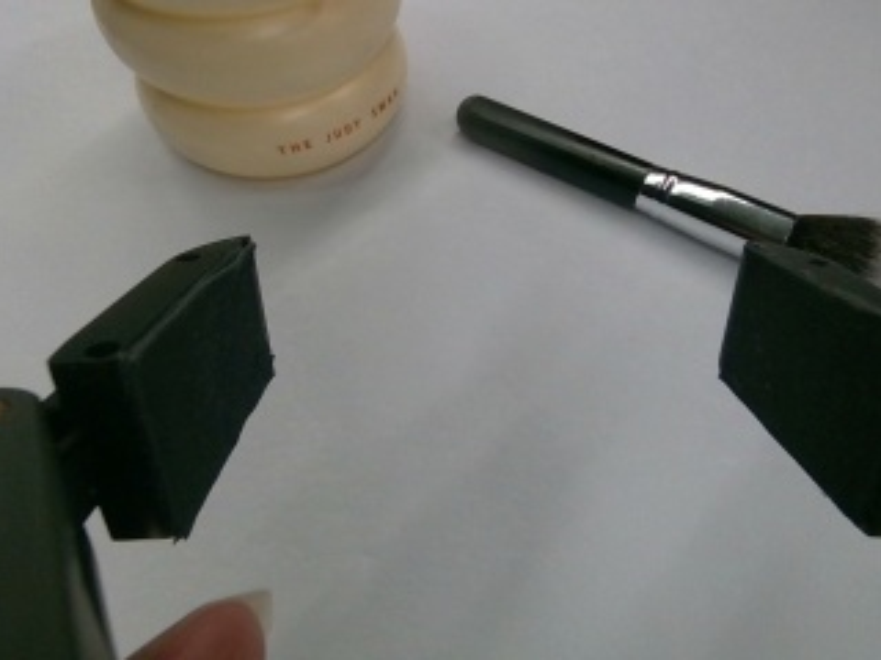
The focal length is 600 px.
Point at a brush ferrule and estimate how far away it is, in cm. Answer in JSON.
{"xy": [684, 199], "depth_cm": 20.7}
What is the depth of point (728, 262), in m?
0.213
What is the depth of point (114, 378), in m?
0.067
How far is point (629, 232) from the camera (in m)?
0.218
